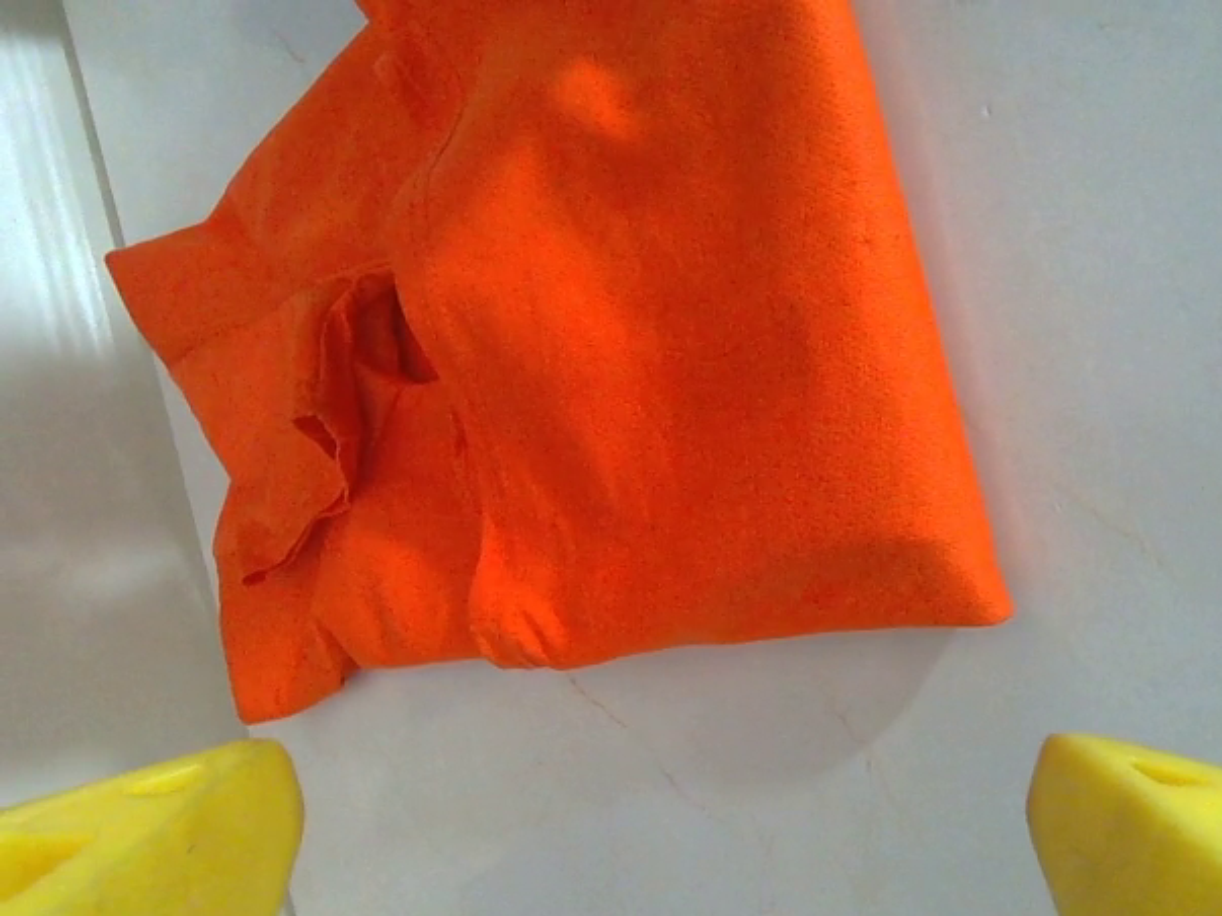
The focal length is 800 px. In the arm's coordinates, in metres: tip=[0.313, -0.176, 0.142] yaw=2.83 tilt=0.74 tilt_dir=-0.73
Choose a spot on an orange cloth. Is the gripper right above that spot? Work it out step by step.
Orange cloth: at (548, 333)
Going straight down, the gripper lands at: (975, 575)
Error right in the picture ≈ -0.121 m
Error up in the picture ≈ 0.055 m
Picture right, in the arm's axes = (cos(yaw), sin(yaw)) = (cos(2.83), sin(2.83)) = (-0.952, 0.307)
Picture up, in the arm's axes = (-sin(yaw), cos(yaw)) = (-0.307, -0.952)
Move = error right * picture right + error up * picture up = -0.121 * (-0.952, 0.307) + 0.055 * (-0.307, -0.952) = (0.098, -0.090) m
New position = tip + move = (0.313, -0.176) + (0.098, -0.090) = (0.411, -0.266) m
Distance to move = sqrt(0.098^2 + (-0.090)^2) = 0.133 m
Lined up (within 0.02 m)? 0.133 >= 0.02, so no
